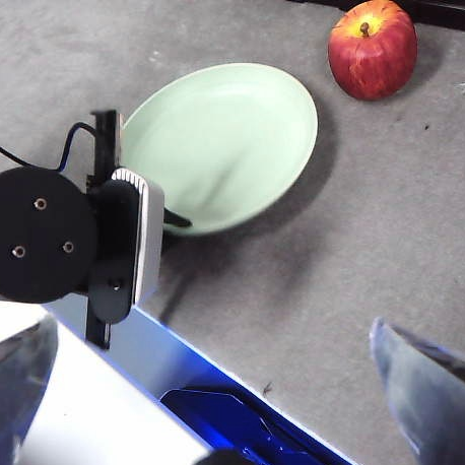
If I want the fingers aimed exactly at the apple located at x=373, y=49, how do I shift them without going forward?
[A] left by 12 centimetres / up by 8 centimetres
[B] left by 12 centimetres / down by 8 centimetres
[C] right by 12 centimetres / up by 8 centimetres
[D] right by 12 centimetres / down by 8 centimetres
[C]
